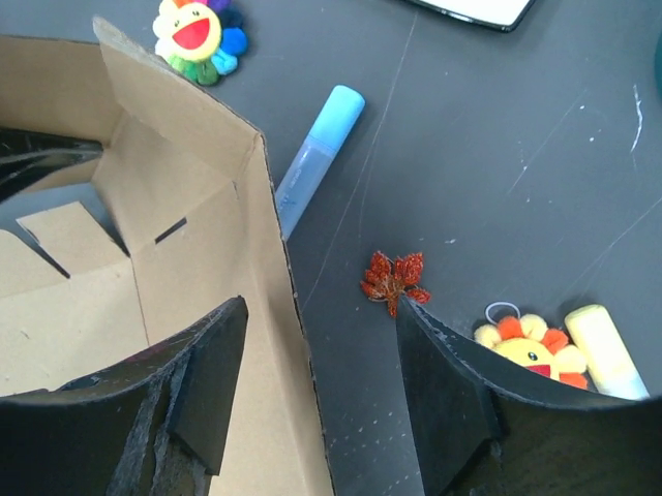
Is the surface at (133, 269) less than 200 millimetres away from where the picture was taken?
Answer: No.
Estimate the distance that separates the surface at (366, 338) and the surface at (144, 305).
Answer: distance from the surface at (366, 338) to the surface at (144, 305) is roughly 170 millimetres
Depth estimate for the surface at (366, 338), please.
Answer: Relative to the camera, the surface at (366, 338) sits at a depth of 276 millimetres.
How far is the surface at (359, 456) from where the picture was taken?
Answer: From the lens, the surface at (359, 456) is about 275 millimetres away.
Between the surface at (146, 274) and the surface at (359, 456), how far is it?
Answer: From the surface at (359, 456) to the surface at (146, 274) it is 201 millimetres.
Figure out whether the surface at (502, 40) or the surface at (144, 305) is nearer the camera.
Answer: In the depth comparison of the surface at (144, 305) and the surface at (502, 40), the closer one is the surface at (502, 40).
